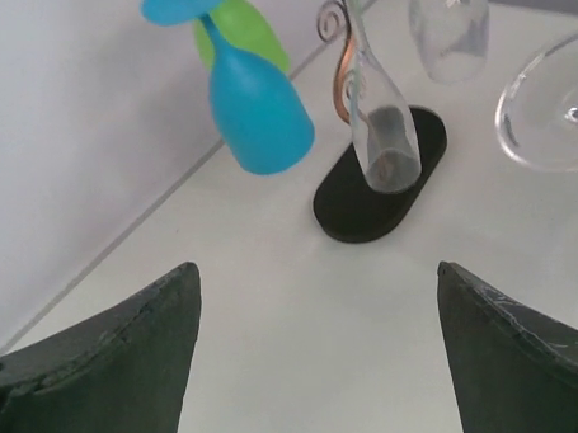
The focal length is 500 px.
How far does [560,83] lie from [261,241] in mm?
481

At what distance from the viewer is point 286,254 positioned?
0.61 metres

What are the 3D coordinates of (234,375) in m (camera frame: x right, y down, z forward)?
(-0.058, 0.172, 0.541)

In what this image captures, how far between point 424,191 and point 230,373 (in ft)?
1.01

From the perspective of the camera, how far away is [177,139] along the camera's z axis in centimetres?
78.0

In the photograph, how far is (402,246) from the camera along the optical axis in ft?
1.83

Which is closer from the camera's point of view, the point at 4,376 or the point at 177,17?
the point at 4,376

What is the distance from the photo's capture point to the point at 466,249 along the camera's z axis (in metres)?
0.53

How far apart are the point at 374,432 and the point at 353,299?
0.14 meters

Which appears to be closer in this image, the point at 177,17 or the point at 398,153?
the point at 177,17

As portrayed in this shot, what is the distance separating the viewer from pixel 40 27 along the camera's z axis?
1.957ft

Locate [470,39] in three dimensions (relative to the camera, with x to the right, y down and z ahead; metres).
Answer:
(0.161, -0.157, 0.425)

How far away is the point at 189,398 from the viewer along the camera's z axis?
54.5cm

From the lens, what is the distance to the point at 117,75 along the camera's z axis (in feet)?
2.23

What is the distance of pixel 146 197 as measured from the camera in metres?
0.79

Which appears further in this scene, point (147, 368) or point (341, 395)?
point (341, 395)

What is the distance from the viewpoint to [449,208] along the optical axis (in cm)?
56.4

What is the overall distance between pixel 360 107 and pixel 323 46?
1.733 ft

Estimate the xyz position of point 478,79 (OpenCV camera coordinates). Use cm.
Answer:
(26.6, -19.3, 67.5)

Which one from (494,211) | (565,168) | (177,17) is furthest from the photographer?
(494,211)

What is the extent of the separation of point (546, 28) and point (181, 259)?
61.5 cm

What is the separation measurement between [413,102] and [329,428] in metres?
0.45

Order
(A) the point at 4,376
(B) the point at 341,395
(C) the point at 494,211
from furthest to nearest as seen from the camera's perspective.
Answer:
1. (C) the point at 494,211
2. (B) the point at 341,395
3. (A) the point at 4,376
